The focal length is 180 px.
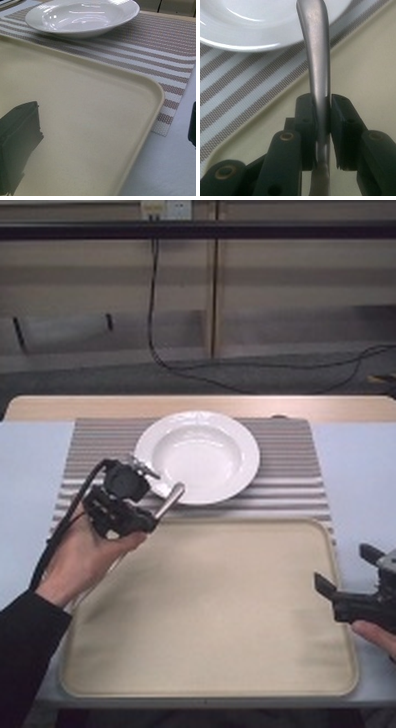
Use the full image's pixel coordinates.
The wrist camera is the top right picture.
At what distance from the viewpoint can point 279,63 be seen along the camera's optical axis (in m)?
0.186

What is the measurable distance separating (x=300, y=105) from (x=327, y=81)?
2.1cm

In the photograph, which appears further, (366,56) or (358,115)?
(366,56)

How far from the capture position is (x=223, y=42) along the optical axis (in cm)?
15.9

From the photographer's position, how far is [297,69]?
18.4 centimetres

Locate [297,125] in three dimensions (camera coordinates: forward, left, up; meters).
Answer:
(0.074, 0.000, -0.011)

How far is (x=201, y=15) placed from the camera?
175 millimetres

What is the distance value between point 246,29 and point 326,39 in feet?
0.370

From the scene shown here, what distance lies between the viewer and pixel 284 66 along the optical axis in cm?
18.5

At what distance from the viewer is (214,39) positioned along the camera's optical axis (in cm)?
16.0

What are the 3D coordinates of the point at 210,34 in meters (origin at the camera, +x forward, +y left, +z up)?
(0.163, 0.079, 0.057)

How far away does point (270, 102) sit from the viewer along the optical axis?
161 mm

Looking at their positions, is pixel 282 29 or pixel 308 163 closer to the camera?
pixel 308 163

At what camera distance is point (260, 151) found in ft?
0.532

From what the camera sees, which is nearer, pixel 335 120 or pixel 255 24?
pixel 335 120

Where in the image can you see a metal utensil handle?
[315, 49]

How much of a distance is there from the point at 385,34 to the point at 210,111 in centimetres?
19.8

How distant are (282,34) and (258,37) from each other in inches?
0.90
